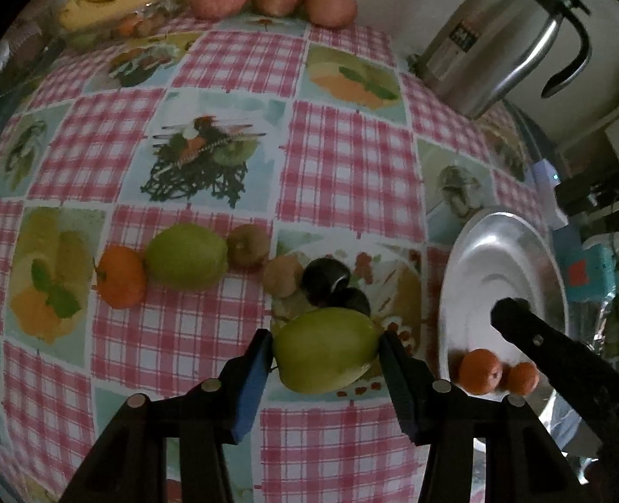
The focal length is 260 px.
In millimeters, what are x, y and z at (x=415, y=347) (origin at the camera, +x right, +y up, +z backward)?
(78, -71, -175)

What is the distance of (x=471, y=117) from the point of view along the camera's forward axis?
0.28 meters

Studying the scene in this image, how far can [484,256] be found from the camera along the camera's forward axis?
212 mm

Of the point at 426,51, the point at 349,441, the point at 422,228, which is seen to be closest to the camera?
the point at 349,441

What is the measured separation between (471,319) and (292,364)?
0.578ft

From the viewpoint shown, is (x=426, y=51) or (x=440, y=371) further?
(x=426, y=51)

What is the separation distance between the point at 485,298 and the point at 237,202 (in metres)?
0.23

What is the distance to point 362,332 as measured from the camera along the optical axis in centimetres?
10.7

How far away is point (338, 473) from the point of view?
13.4cm

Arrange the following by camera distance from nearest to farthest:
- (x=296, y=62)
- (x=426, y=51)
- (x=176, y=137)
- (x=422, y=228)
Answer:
(x=176, y=137)
(x=422, y=228)
(x=296, y=62)
(x=426, y=51)

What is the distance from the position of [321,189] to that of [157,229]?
12.0cm

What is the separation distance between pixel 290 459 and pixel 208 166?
0.21 metres

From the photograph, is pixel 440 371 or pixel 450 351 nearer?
pixel 440 371

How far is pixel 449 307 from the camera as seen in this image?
189 mm

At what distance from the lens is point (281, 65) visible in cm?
21.9

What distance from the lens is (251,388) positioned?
3.13 inches

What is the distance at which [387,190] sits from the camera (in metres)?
0.20

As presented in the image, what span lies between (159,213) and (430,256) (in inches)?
8.18

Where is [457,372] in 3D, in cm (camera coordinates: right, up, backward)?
(12.1, -9.9, -17.6)

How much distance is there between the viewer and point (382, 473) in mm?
138

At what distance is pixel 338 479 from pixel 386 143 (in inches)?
10.96

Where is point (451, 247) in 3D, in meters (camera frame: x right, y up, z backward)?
(0.124, 0.005, -0.207)

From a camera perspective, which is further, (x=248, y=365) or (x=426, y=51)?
(x=426, y=51)
